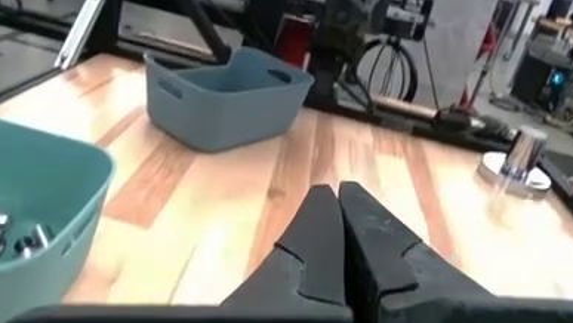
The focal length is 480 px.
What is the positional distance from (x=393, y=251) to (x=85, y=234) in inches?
11.04

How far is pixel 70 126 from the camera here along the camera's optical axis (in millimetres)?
529

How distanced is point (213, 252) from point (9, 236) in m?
0.15

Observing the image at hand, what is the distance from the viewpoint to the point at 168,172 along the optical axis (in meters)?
0.50

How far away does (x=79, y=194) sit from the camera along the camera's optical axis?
35.4cm

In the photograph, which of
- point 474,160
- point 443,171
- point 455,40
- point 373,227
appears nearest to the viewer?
point 373,227

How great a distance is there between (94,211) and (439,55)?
231.6 cm

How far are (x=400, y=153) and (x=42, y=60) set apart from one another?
1.767ft

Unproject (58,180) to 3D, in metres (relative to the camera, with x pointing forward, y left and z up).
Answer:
(0.355, 0.170, -0.014)

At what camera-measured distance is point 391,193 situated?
0.58 meters

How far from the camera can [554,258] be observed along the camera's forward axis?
0.54 meters

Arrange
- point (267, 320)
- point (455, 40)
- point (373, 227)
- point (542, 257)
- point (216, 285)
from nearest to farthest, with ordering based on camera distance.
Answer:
1. point (267, 320)
2. point (373, 227)
3. point (216, 285)
4. point (542, 257)
5. point (455, 40)

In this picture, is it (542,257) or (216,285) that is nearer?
(216,285)

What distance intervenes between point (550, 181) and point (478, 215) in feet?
0.59

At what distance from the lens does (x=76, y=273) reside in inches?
12.86

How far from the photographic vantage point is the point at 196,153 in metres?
0.55

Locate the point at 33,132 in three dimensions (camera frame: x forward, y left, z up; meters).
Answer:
(0.345, 0.186, 0.021)

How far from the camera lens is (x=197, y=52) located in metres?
0.83

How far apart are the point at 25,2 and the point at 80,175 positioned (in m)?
0.63

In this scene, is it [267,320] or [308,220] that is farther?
[308,220]

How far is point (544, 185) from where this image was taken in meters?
0.68

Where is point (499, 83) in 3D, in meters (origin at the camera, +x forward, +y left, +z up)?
(4.936, -2.212, 0.810)

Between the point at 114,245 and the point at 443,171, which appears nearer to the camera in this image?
the point at 114,245
